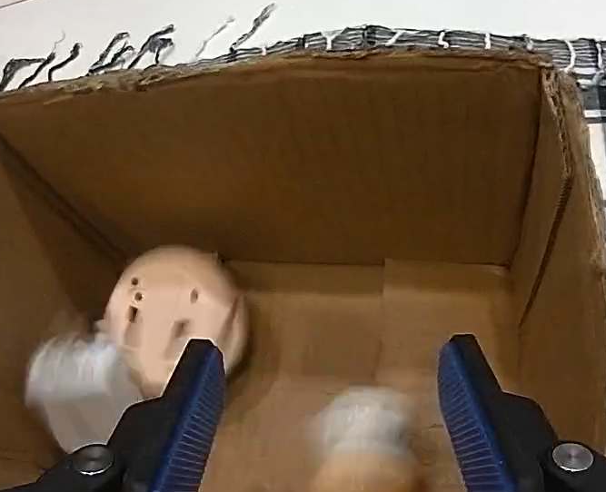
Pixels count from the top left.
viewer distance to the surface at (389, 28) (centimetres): 36.8
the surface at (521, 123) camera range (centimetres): 16.7
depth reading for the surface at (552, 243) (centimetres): 16.8
